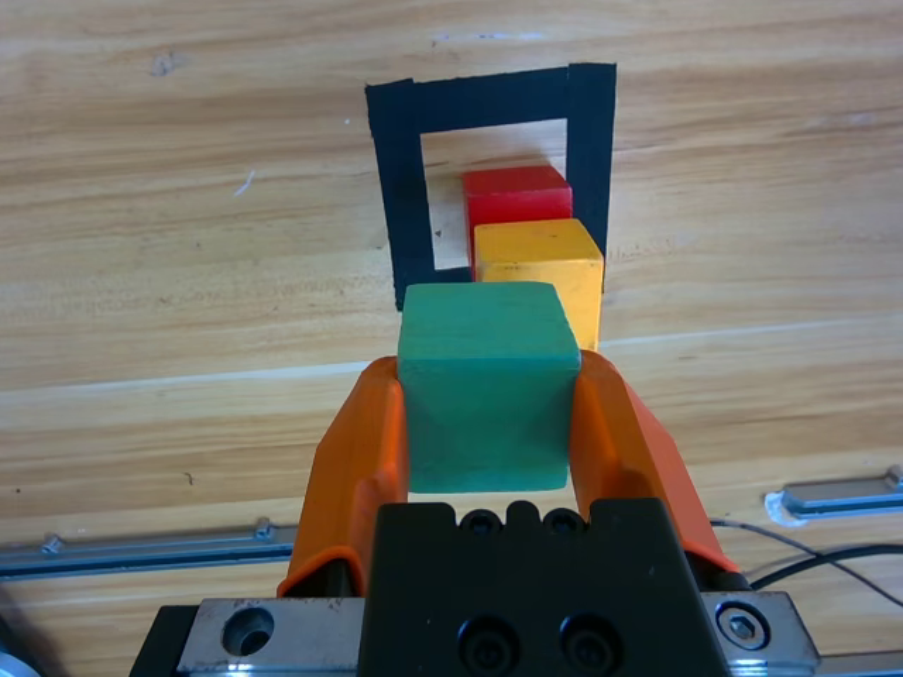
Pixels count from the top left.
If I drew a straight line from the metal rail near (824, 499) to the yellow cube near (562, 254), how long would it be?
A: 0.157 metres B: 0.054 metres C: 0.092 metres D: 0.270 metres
D
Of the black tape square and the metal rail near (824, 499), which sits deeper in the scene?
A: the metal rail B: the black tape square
A
